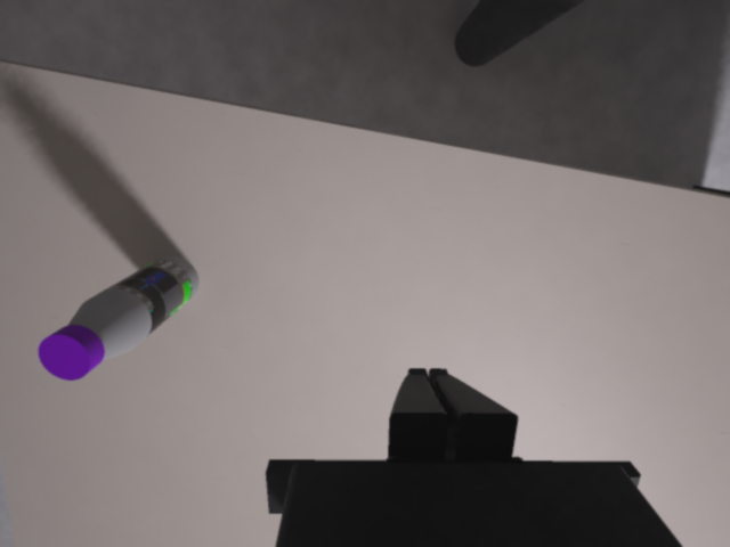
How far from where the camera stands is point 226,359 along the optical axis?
0.388 m

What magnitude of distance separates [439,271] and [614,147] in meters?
0.754

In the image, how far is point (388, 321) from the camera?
37.0 cm

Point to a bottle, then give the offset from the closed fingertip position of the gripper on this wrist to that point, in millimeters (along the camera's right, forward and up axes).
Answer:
(119, 318), offset (-181, 97, 18)

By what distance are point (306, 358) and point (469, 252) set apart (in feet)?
0.580

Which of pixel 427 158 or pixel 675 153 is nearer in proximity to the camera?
pixel 427 158

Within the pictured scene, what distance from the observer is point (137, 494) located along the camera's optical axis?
44.7 cm

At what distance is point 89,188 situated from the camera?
1.115ft

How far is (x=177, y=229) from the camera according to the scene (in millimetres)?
349

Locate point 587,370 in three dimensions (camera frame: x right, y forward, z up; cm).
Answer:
(20.5, 37.9, -9.0)

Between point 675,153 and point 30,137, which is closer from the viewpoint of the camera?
point 30,137

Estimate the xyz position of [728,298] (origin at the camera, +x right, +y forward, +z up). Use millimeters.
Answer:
(310, 351, -21)

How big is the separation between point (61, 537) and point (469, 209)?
1.896 feet

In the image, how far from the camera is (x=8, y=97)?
31.9cm

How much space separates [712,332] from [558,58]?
2.224 ft

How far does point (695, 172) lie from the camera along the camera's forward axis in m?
0.891

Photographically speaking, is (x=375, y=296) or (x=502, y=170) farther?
(x=375, y=296)

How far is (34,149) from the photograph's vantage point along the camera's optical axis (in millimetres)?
331
